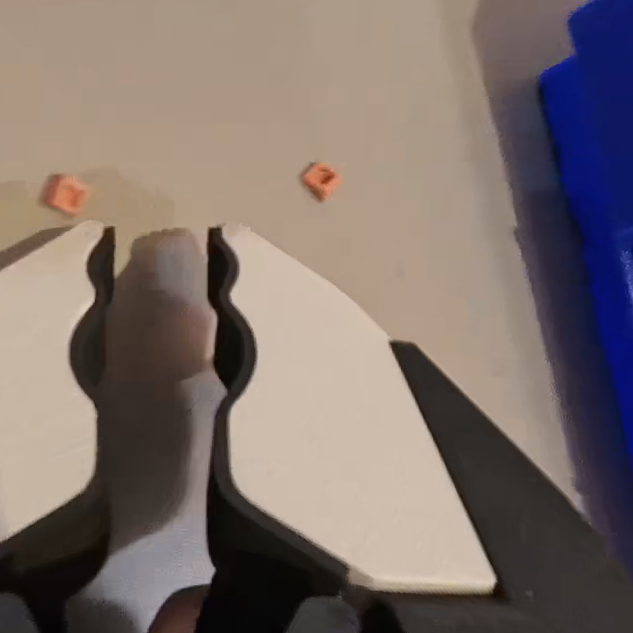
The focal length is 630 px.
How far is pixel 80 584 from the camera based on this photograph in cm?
7.4

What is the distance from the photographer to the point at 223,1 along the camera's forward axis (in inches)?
6.44

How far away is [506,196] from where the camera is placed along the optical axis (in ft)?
0.698

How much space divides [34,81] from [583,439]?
0.191m

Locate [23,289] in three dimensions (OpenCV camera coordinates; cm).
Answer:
(-4.9, -0.4, 9.5)

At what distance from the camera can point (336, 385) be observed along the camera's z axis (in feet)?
0.299

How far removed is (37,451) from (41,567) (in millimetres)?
13

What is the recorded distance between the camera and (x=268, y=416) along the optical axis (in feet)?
0.274

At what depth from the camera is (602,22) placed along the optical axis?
18.3 cm

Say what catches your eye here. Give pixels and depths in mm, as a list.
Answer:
- stud (66, 198): 138 mm

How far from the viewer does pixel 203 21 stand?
16.0 cm

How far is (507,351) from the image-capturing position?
0.209 metres

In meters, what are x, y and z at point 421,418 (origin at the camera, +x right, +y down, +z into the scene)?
(0.012, 0.013, 0.089)
